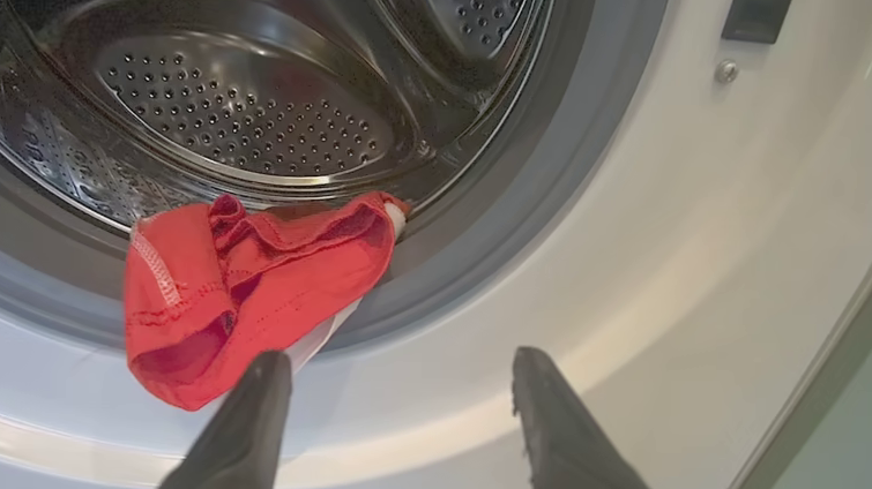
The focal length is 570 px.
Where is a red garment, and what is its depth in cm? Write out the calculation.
Pixel: (224, 281)
Endpoints: (125, 305), (360, 299)
Apparent size = sqrt((360 - 125)^2 + (305 - 299)^2) = 235 px
Actual size ≈ 9.6 cm
Depth = focal length * actual size / apparent size = 570 * 9.6 / 235 = 23.3 cm
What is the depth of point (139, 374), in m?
0.22
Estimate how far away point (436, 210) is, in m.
0.27
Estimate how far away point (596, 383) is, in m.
0.29
